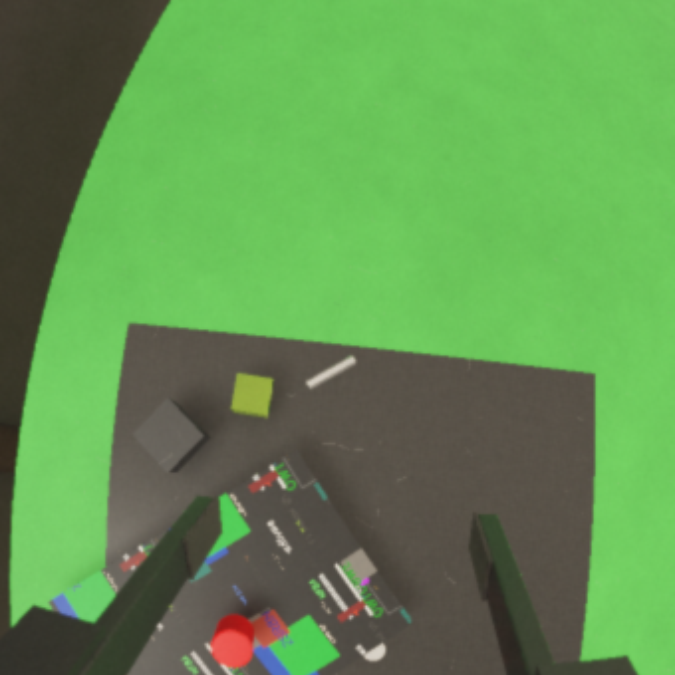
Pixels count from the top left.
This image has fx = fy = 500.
Operator: Compute the x-y correction (tool frame, no approach) needed to point the gripper at the cylinder near 233,642. Report lengths in inches. Positive means right and down.
Robot: (-3.9, 7.2)
Operator: The cube near 253,396: still ahead of the fingertips after they advance 23in in the direction they face?
Robot: No.
Operator: In which direction and by how much should the end effector translate sideways to align with the cube near 253,396? Report lengths in inches. Count right as positive.
Robot: -3.8
